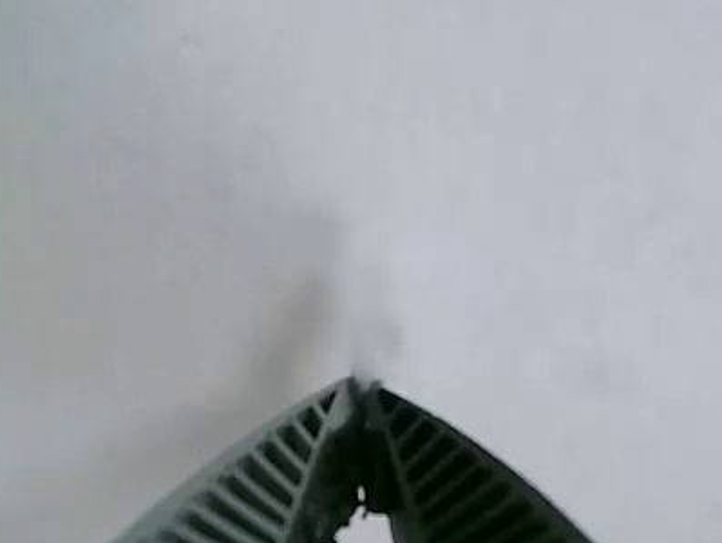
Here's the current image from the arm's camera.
Depth estimate for the white table at (643,98), please. Measure in centimetres.

12.8 centimetres.

From where this photo was taken, how far away is the spot at (695,266) (centimetres)?

13.1 centimetres.

Any idea how far the spot at (695,266) is from the white table at (643,98) (centimetres)?

2.8 centimetres.

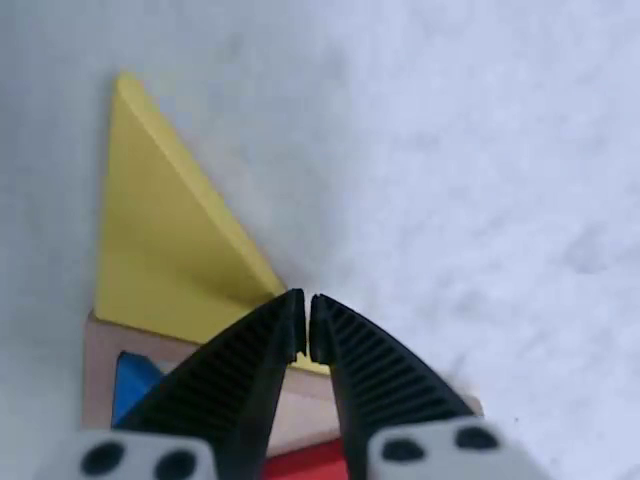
Depth estimate for the spot at (168,359), please. Measure in centimetres.

15.4 centimetres.

From where this photo was taken, how far away is the spot at (630,288) (centimetres)?

14.0 centimetres.

Any idea how far the spot at (149,403) is from the yellow triangle at (165,235) (centimetres)?

5.6 centimetres.

